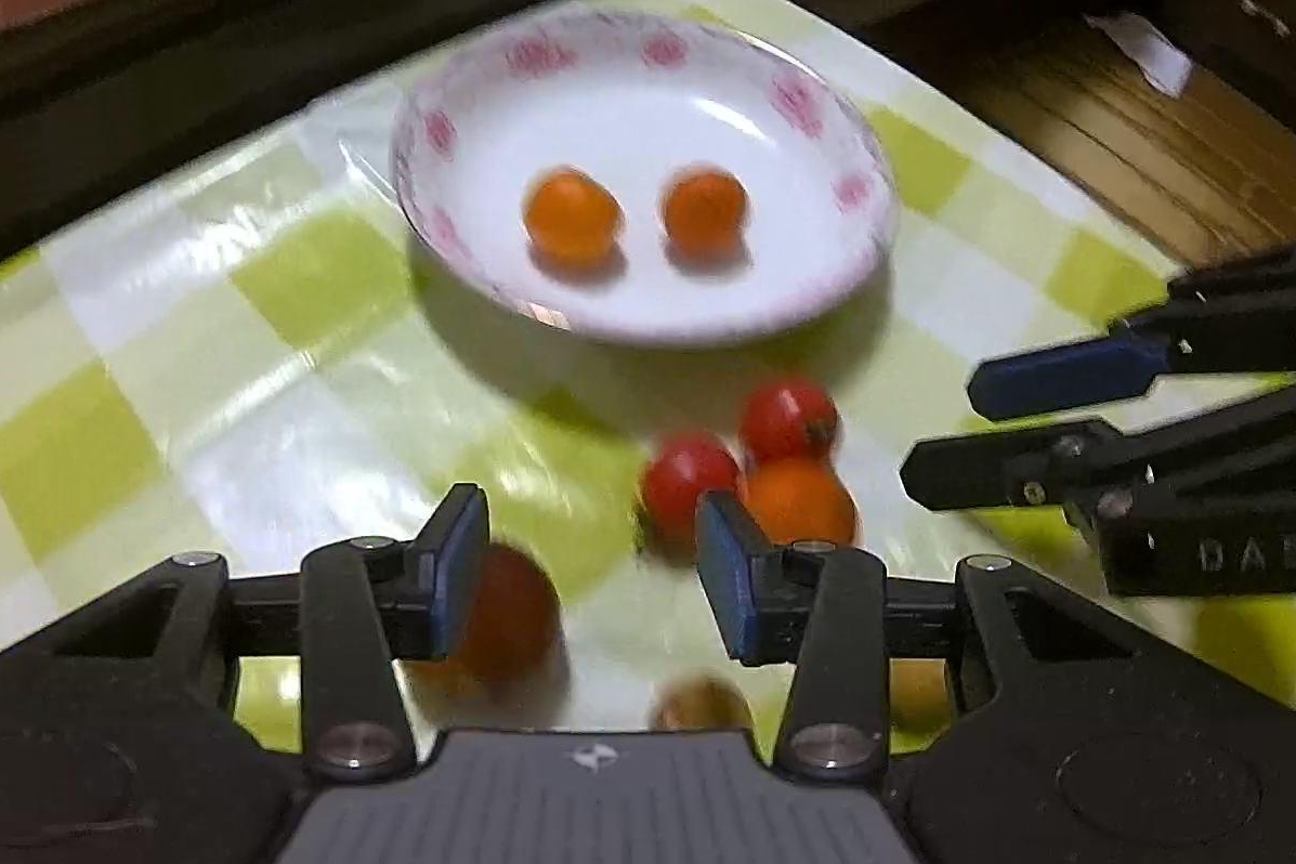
(1) Is the red cherry tomato at <788, 418> more than 0.05 m wide from edge to edge? Write 1 for yes and 0 for no.
Solution: 0
(2) Would getting the white plate at <619, 95> to the red cherry tomato at <788, 418> involve moving it closer to the camera or farther from the camera?
Solution: closer
(3) Taking the red cherry tomato at <788, 418> as the starting point, is the white plate at <619, 95> up or down in the frame?
Solution: up
